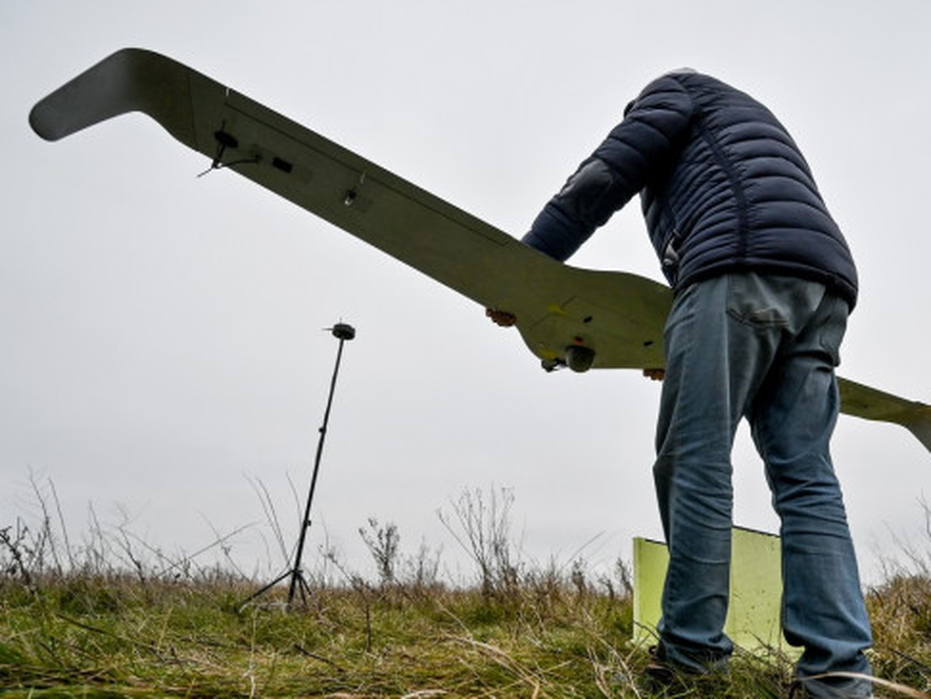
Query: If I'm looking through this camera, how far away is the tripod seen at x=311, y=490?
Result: 3.98 m
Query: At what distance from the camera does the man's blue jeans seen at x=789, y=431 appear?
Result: 1.71 m
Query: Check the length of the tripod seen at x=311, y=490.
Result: 1.66 m
